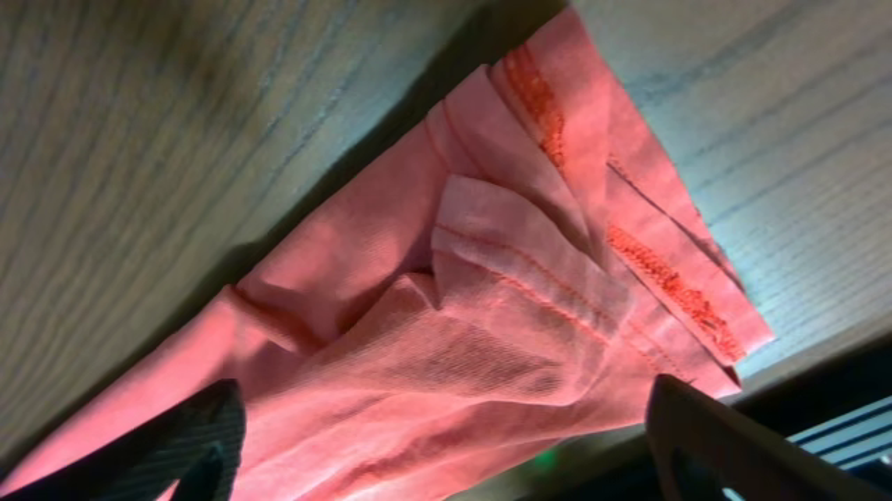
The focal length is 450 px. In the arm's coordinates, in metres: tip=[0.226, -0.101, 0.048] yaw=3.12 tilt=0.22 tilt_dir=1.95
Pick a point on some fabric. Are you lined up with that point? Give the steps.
Fabric: pixel (453, 329)
Going straight down, the gripper lands at: (432, 318)
Gap right in the picture ≈ 0.006 m
Gap up in the picture ≈ -0.004 m
Picture right, in the arm's axes = (cos(yaw), sin(yaw)) = (cos(3.12), sin(3.12)) = (-1.000, 0.022)
Picture up, in the arm's axes = (-sin(yaw), cos(yaw)) = (-0.022, -1.000)
Move = gap right × picture right + gap up × picture up = 0.006 × (-1.000, 0.022) + (-0.004) × (-0.022, -1.000) = (-0.006, 0.004) m
Goal = tip + move = (0.226, -0.101) + (-0.006, 0.004) = (0.220, -0.097) m
Distance to move = √((-0.006)² + 0.004²) = 0.007 m
Lined up (within 0.02 m)? 0.007 < 0.02, so yes
